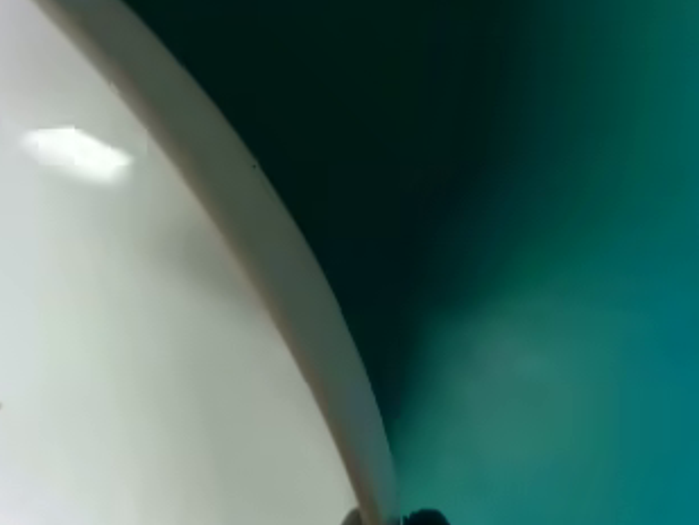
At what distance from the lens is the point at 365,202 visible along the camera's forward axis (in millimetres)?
115

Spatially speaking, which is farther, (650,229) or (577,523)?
(577,523)

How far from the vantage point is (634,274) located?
10.9 centimetres

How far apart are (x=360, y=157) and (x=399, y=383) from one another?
4.1 centimetres

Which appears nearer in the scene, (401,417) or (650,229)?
(650,229)

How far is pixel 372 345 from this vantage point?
0.412 feet

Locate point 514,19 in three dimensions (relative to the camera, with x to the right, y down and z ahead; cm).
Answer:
(2.2, -3.3, 9.9)

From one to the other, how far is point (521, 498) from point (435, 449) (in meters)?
0.019

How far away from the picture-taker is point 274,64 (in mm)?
110

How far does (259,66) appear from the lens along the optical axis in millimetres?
110

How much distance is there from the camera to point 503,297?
116mm

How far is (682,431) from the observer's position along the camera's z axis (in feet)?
0.388

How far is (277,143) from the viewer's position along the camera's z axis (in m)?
0.115

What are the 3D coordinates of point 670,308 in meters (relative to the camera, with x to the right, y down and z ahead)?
(0.050, 0.007, 0.110)

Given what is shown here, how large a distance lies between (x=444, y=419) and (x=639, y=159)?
5.6cm

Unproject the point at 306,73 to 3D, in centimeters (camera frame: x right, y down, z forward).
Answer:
(-0.6, -2.8, 10.9)

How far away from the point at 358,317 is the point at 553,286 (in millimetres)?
33

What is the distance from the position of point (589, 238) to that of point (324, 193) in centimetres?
4.1

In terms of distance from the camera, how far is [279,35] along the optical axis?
0.108 m
